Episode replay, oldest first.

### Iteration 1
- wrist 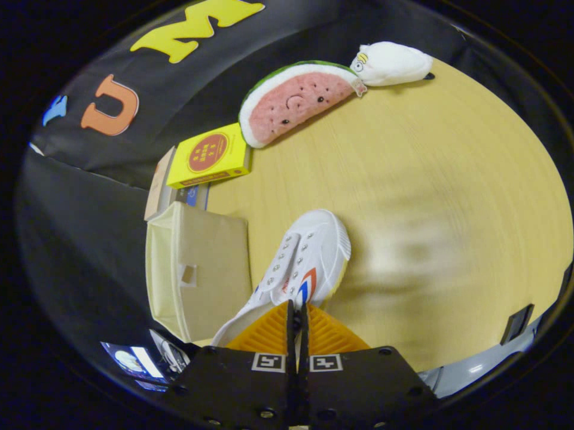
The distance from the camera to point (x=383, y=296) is 21.6 centimetres.

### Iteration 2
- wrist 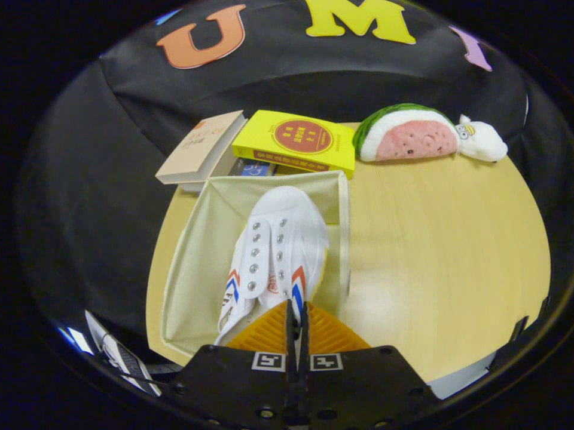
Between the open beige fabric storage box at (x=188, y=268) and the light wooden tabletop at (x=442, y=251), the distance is 40.3 centimetres.
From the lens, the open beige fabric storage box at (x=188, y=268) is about 22.3 centimetres away.

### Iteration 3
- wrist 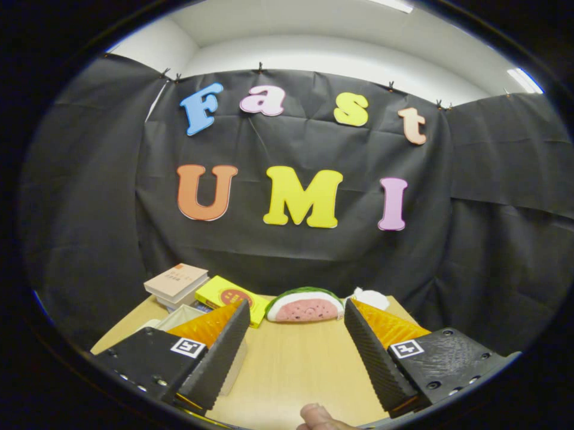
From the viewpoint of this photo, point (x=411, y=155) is 82.7 centimetres away.

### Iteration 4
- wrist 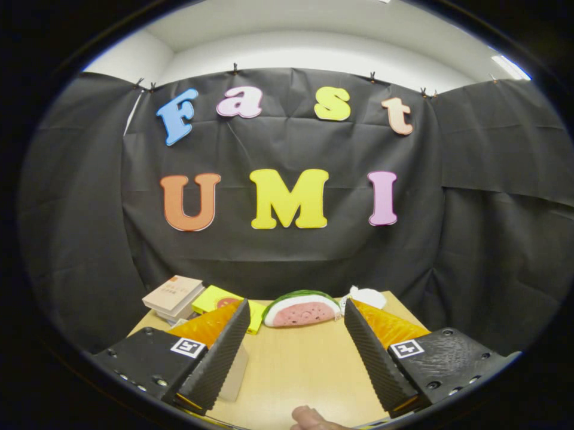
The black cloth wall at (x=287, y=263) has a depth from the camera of 88.8 centimetres.
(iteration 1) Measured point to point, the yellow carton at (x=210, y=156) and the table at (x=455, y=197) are 51.5 centimetres apart.
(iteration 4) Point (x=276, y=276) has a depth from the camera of 89.4 centimetres.
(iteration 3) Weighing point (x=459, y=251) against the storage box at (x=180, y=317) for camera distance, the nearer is the storage box at (x=180, y=317).
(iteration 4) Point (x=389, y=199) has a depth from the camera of 85.3 centimetres.
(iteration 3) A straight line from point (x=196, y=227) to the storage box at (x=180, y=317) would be 56.7 centimetres long.
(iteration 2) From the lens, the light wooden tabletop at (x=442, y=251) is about 24.9 centimetres away.
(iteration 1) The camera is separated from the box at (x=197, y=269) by 26.3 centimetres.
